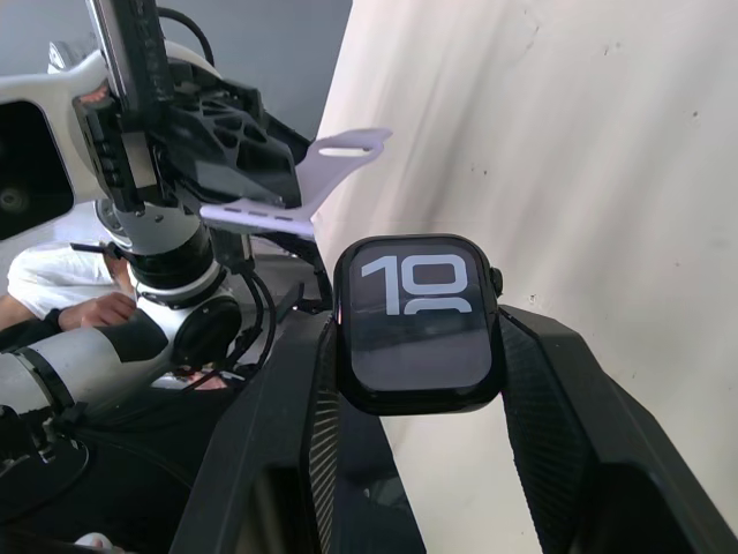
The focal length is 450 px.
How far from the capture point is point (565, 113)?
0.18 meters

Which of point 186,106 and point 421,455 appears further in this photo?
point 421,455

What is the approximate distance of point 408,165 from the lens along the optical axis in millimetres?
322

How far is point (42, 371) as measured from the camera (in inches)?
11.75

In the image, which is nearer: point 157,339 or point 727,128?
point 727,128

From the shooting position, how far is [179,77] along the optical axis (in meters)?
0.16

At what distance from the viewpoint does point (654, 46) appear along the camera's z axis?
146 millimetres

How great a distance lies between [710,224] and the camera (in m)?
0.12

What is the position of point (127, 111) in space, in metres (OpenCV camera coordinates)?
(-0.077, -0.053, 0.143)

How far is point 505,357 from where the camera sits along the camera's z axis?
8.9 cm

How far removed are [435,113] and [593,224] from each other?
0.17 metres

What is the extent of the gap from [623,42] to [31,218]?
0.705ft

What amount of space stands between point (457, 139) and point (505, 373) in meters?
0.20

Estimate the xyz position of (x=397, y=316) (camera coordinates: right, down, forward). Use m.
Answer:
(0.006, 0.008, 0.093)

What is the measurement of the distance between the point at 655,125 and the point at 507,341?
101 mm

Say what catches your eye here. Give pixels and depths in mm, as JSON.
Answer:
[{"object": "pale-lavender strap", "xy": [322, 174], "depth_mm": 134}]

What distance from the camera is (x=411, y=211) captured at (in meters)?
0.30
